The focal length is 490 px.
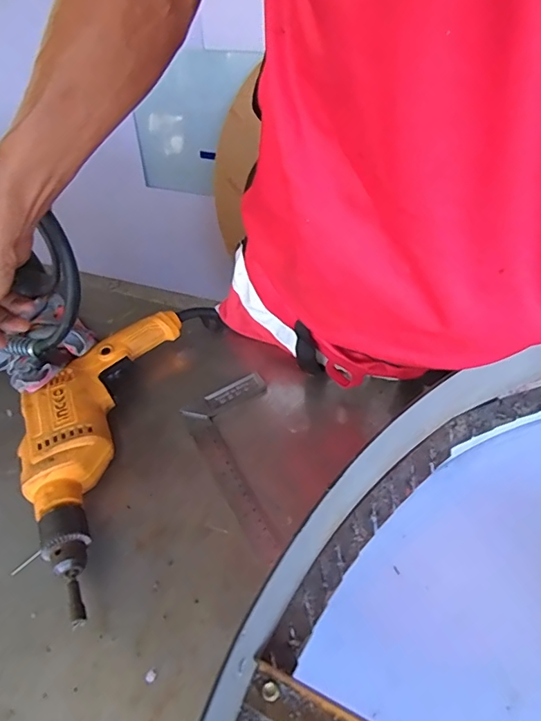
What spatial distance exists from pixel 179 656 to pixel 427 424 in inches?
11.26

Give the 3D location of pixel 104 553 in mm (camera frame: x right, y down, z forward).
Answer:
(-158, 183, 463)

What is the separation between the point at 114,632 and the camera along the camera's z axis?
419mm

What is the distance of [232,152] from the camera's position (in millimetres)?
1339

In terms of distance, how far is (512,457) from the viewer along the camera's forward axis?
0.50 metres

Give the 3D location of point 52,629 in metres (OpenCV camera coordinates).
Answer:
(-0.190, 0.234, 0.424)

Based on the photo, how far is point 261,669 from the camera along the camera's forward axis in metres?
0.32

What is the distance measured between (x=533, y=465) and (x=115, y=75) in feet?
1.69

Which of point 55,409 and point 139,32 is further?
point 55,409

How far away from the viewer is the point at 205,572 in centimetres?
44.5

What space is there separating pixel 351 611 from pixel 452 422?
19.4cm

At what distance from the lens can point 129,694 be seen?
389 mm

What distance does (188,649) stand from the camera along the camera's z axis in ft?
1.33

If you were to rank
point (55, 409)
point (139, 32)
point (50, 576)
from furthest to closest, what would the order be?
1. point (55, 409)
2. point (50, 576)
3. point (139, 32)

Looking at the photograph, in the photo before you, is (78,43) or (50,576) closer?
(78,43)

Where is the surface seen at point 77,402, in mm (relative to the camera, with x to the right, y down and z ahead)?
(-203, 44, 509)

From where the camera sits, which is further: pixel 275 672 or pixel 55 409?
pixel 55 409

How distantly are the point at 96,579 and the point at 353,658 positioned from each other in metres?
0.24

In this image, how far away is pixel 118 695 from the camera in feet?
1.28

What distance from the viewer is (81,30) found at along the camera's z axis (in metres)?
0.34

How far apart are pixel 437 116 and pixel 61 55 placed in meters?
0.29

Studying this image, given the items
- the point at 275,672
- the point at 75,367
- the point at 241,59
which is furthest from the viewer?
the point at 241,59

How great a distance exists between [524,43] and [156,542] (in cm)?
45.7
